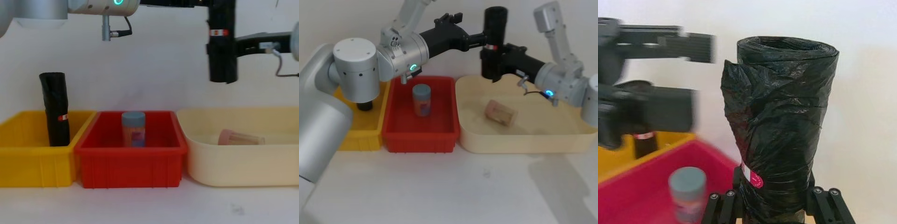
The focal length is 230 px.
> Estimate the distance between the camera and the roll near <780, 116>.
The roll near <780, 116> sits about 0.100m away.
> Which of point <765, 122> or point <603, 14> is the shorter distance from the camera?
Closer: point <765, 122>
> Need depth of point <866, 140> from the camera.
Around 0.239m.
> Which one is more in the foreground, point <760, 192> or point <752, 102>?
Point <752, 102> is in front.
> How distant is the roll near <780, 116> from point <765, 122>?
0.007m or so.
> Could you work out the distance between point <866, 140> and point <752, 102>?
That's roughly 0.189m.
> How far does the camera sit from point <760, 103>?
0.099m.
